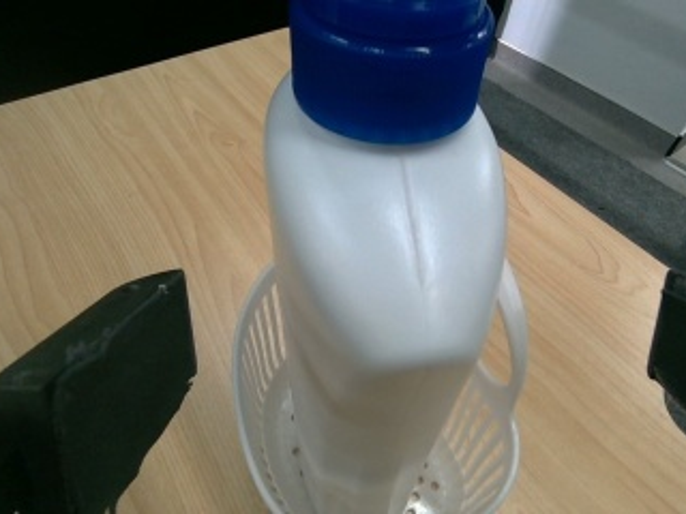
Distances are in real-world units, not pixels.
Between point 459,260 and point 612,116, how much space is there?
64.90 inches

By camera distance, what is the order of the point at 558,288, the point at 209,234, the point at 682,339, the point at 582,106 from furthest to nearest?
the point at 582,106, the point at 209,234, the point at 558,288, the point at 682,339

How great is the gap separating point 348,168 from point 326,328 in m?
0.030

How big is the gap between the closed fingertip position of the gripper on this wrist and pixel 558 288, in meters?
0.247

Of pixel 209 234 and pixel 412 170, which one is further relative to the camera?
pixel 209 234

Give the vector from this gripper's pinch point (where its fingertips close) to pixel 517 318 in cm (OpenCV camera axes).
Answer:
(4.0, 1.2, 3.8)

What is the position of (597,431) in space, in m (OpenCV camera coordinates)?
(0.146, 0.100, 0.255)

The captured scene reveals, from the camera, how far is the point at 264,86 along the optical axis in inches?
18.67

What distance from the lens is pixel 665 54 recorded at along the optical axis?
1237 millimetres

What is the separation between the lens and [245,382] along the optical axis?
0.638ft

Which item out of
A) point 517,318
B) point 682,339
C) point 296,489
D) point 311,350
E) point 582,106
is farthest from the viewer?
point 582,106

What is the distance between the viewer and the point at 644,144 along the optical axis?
4.483ft

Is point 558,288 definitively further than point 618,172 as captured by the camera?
No

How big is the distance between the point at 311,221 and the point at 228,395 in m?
0.214

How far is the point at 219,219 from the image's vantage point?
358 mm

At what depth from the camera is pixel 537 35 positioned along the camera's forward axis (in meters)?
1.513

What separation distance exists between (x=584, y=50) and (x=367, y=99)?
165.9cm

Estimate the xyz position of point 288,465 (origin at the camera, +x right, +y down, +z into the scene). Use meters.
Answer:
(-0.028, 0.107, 0.241)

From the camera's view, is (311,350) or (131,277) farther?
(131,277)

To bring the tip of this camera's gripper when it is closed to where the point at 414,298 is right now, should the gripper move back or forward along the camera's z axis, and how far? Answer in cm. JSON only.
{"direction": "back", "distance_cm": 3.4}

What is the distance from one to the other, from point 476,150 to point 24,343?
1.007ft

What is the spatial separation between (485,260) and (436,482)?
19.4cm

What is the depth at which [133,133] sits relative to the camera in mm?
424

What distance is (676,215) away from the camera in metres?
1.183

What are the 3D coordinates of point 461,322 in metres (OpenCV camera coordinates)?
(0.020, 0.011, 0.078)

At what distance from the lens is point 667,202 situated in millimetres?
1213

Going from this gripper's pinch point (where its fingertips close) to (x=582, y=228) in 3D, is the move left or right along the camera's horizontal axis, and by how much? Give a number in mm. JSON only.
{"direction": "right", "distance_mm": 172}
